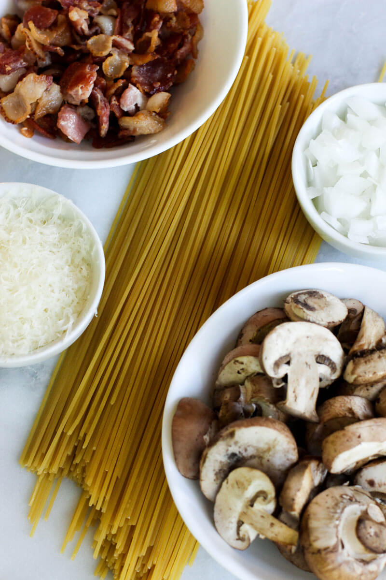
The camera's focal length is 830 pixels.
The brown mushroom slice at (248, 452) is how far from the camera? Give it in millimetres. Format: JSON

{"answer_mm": 372}

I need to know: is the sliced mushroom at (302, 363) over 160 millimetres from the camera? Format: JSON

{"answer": true}

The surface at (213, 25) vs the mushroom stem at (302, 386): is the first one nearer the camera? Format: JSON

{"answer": false}

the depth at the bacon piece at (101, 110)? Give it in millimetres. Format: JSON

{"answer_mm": 419}

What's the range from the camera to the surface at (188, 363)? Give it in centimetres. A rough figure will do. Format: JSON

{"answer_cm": 40}

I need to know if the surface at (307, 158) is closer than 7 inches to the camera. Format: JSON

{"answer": false}

